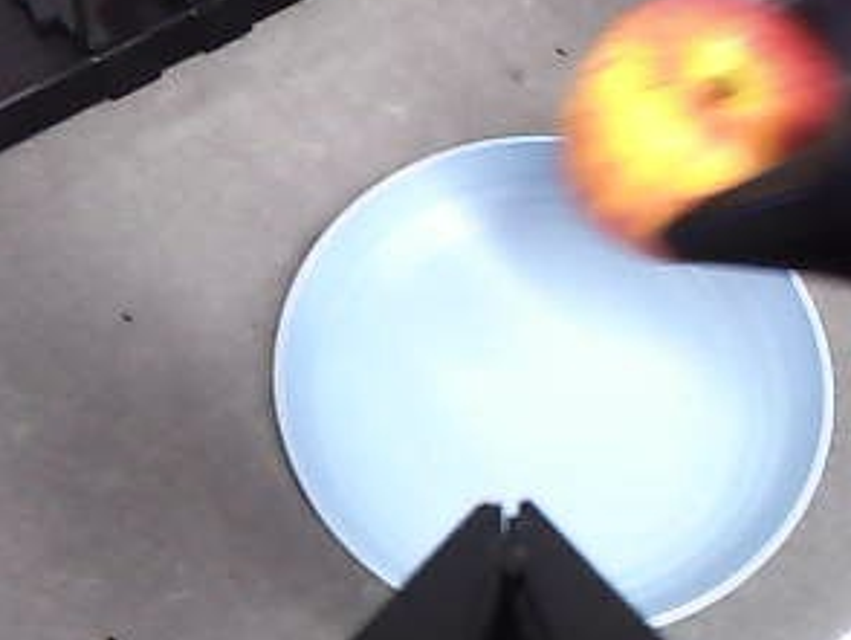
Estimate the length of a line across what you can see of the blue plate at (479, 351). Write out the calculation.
Physical size ~ 20.0 cm
Opposite edges: (304, 264), (783, 541)
Size in the image = sqrt((783 - 304)**2 + (541 - 264)**2) = 553 px
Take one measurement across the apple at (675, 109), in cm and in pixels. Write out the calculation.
Physical size ~ 7.4 cm
Opposite edges: (570, 185), (801, 20)
Size in the image = sqrt((801 - 570)**2 + (185 - 20)**2) = 284 px
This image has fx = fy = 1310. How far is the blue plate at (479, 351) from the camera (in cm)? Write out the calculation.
Depth = focal length * physical size / size in the image = 1310 * 20.0 / 553 = 47.4 cm
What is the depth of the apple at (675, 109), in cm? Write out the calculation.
Depth = focal length * physical size / size in the image = 1310 * 7.4 / 284 = 34.1 cm
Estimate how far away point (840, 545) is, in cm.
46.2
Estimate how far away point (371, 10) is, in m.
0.576
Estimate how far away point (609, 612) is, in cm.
10.4
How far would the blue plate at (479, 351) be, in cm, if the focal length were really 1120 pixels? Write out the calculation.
Depth = focal length * physical size / size in the image = 1120 * 20.0 / 553 = 40.5 cm
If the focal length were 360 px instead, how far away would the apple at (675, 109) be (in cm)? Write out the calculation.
Depth = focal length * physical size / size in the image = 360 * 7.4 / 284 = 9.4 cm
